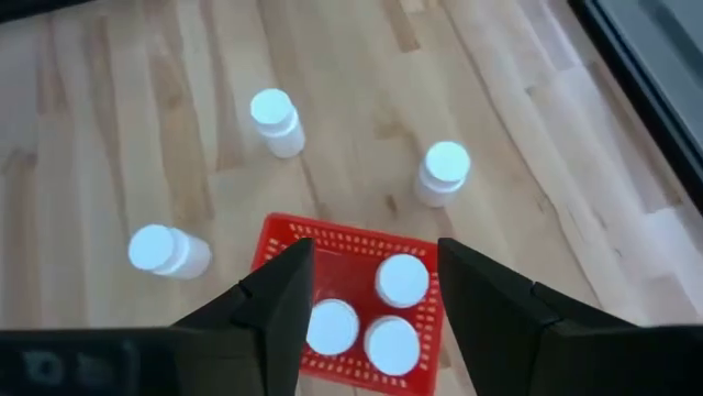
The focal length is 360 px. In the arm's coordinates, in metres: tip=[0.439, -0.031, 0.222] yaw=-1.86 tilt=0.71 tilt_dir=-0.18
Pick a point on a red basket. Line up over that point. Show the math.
Red basket: pixel (353, 249)
Going straight down, the gripper lands at: (385, 295)
Error right in the image ~ -0.027 m
Error up in the image ~ 0.041 m
Image right, in the arm's axes = (cos(yaw), sin(yaw)) = (cos(-1.86), sin(-1.86)) = (-0.285, -0.958)
Image up, in the arm's axes = (-sin(yaw), cos(yaw)) = (0.958, -0.285)
Move = error right * image right + error up * image up = -0.027 * (-0.285, -0.958) + 0.041 * (0.958, -0.285) = (0.047, 0.014) m
Goal = tip + move = (0.439, -0.031) + (0.047, 0.014) = (0.486, -0.017) m
Length of the move = sqrt(0.047**2 + 0.014**2) = 0.049 m
Already lined up (within 0.02 m)? 0.049 >= 0.02, so no
